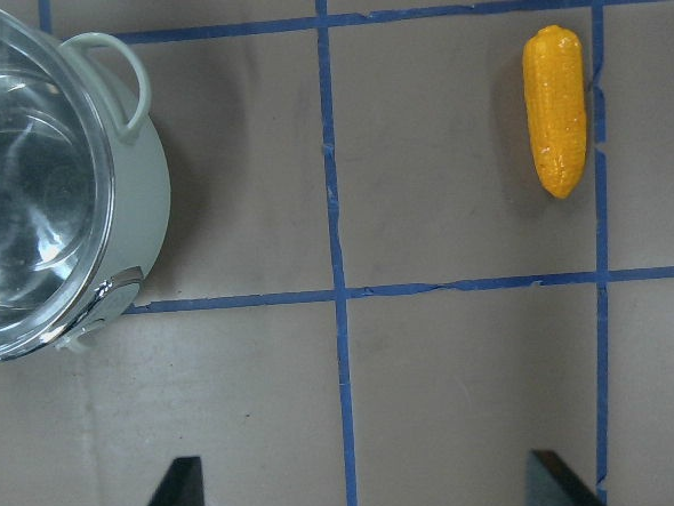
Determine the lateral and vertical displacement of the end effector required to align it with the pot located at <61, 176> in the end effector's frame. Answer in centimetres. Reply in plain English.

To line the gripper up with the pot located at <61, 176> in its own frame, it should move 22.8 centimetres left and 11.3 centimetres up.

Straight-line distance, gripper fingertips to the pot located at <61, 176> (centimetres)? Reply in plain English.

The Euclidean distance from the gripper fingertips to the pot located at <61, 176> is 38.4 centimetres.

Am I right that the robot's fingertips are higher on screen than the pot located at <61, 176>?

No.

